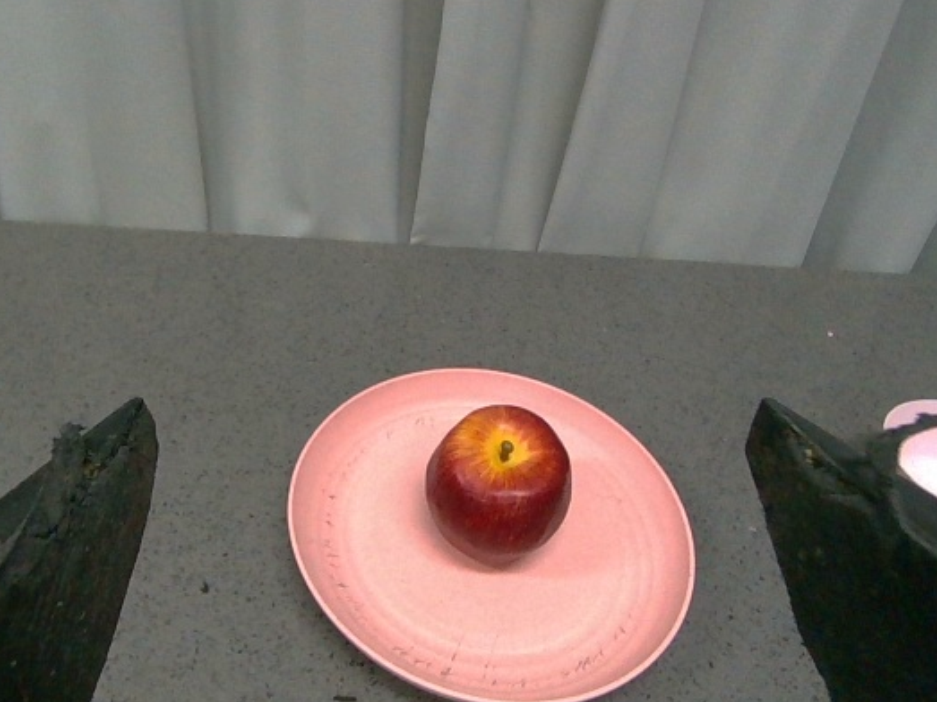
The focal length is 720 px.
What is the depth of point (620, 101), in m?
0.610
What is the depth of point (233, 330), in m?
0.579
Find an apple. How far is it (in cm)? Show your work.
Pixel: (498, 473)
Opposite edges: (445, 538), (553, 430)
Apparent span = √((553 − 445)² + (538 − 430)²) = 153 px
Actual span ≈ 8.2 cm
Depth = focal length × actual span ÷ apparent span = 720 × 8.2 ÷ 153 = 38.6 cm
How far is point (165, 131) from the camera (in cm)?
65.2
